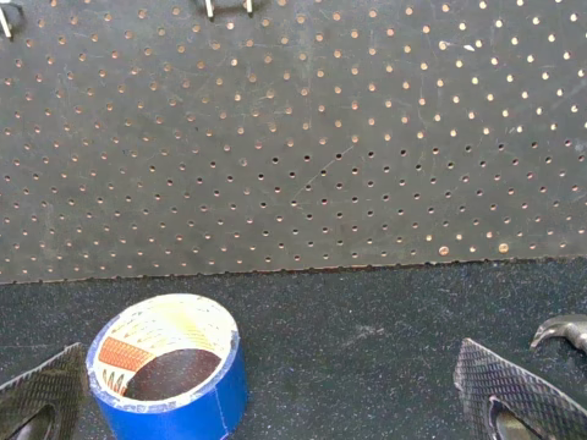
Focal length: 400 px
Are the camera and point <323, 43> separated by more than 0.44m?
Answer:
no
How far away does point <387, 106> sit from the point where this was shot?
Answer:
0.312m
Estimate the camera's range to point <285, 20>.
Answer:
0.287m
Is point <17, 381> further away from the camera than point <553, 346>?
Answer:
no
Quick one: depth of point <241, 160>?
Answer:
0.333m
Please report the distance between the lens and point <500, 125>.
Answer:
0.317m
